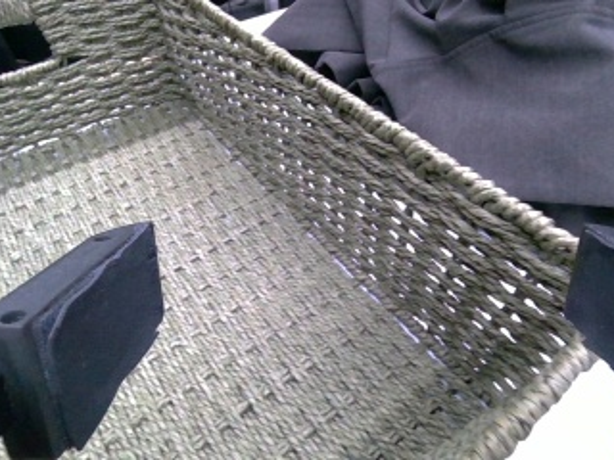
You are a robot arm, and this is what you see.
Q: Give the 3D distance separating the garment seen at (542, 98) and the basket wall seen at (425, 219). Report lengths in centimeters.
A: 12.8
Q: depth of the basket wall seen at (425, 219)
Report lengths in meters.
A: 0.178
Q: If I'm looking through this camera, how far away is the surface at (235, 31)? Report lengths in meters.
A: 0.244
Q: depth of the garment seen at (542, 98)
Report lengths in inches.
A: 9.3
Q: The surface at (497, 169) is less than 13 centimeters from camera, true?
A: No.
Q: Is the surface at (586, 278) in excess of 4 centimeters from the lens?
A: Yes.
